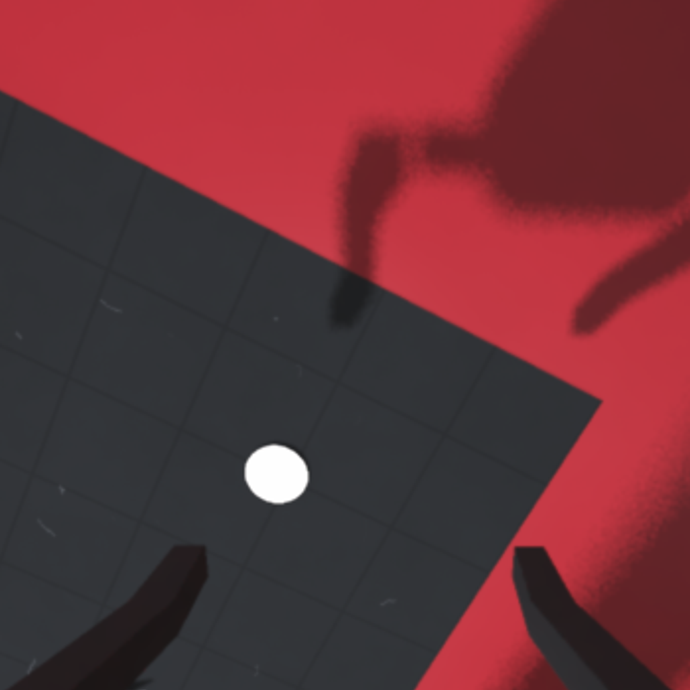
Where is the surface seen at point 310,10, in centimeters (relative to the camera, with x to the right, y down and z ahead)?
(-1.0, -10.9, 18.0)

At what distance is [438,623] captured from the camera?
232 millimetres

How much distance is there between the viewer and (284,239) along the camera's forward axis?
199mm

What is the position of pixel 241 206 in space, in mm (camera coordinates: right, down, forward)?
(-35, -50, 199)

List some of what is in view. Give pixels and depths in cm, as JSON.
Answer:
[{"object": "coin", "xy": [276, 474], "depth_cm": 22.2}]

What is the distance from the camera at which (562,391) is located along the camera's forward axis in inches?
7.82

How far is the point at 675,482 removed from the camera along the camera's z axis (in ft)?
0.662

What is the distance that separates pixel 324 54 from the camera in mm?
182

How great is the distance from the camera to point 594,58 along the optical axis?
17.0 cm

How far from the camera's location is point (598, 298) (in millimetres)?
188

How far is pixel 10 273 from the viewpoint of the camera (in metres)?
0.217
